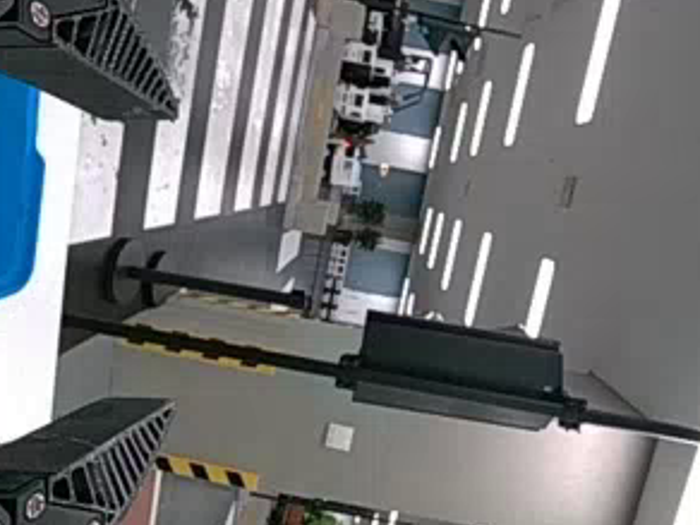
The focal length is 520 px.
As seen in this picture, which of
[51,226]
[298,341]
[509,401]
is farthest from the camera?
[298,341]

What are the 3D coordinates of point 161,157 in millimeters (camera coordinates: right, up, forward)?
(-966, 544, 2684)

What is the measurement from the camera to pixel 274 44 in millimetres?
4489

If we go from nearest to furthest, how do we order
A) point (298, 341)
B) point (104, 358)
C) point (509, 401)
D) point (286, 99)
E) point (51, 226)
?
point (51, 226), point (509, 401), point (104, 358), point (298, 341), point (286, 99)

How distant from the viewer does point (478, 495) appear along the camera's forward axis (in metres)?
2.59

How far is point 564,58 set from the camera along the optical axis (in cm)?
518.2

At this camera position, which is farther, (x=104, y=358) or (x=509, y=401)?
(x=104, y=358)

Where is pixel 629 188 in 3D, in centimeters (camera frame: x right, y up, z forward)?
(181.4, 48.4, 330.6)

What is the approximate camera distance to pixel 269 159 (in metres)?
5.34

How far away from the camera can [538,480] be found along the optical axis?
2561 millimetres

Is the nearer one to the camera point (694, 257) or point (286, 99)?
point (694, 257)

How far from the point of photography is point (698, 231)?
8.173ft

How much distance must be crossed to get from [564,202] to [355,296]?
256.24 inches

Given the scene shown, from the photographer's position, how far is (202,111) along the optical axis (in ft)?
10.29

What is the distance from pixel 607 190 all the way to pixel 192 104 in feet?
9.25

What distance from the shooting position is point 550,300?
425.1 cm

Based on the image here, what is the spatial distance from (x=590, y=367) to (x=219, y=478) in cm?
235.4

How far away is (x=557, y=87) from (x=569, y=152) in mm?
1092

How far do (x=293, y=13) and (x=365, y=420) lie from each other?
4.09m

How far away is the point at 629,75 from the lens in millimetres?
3661

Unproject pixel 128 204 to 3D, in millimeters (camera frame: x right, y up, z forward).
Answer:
(-1035, 270, 2441)

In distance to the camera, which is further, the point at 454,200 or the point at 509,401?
the point at 454,200

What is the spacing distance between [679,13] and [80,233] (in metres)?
3.59
